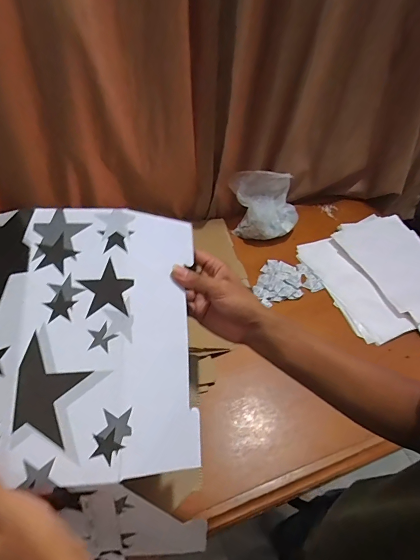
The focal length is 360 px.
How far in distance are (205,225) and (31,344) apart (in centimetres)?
80.7

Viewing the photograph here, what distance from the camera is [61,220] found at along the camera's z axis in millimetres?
396

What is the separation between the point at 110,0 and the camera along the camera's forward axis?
0.646 metres

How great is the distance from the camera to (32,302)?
14.55 inches

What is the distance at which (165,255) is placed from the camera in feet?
1.371

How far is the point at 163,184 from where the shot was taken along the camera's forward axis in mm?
963

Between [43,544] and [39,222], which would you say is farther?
[39,222]

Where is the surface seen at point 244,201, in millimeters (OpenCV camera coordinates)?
(105, -237, 1082)

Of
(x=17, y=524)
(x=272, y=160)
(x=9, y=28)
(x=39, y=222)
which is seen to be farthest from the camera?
(x=272, y=160)

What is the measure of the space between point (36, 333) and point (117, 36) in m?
0.626

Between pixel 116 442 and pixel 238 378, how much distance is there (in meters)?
0.505

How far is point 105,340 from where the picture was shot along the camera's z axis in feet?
1.189

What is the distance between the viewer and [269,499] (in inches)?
26.61

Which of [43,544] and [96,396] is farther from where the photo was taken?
[96,396]

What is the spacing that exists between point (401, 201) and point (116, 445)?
1.366 metres

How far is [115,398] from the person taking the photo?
0.349 metres

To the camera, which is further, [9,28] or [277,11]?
[277,11]

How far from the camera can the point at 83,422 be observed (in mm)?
339

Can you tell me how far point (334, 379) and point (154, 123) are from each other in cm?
70.9

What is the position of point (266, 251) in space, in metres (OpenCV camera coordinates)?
(0.177, -0.088, 1.119)

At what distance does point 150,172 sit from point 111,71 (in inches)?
9.83

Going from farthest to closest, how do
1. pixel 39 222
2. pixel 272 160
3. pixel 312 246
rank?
1. pixel 272 160
2. pixel 312 246
3. pixel 39 222

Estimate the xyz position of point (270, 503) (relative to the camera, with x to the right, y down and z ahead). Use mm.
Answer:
(114, 423, 675)
